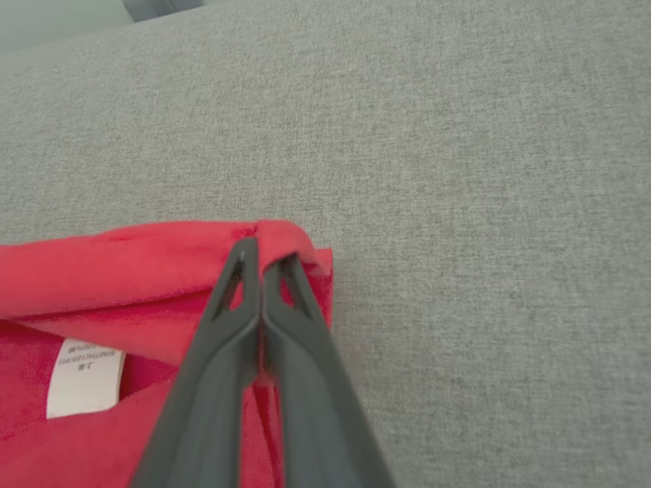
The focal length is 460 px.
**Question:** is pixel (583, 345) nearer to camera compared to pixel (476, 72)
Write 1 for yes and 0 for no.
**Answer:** 1

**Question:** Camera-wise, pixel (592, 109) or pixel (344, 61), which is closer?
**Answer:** Pixel (592, 109).

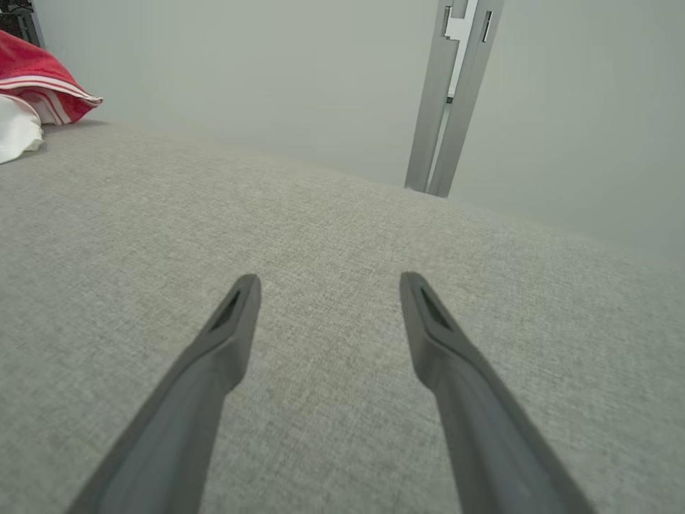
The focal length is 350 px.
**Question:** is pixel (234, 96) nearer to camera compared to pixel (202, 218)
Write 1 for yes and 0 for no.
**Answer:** 0

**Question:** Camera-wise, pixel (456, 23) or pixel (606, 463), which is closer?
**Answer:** Pixel (606, 463).

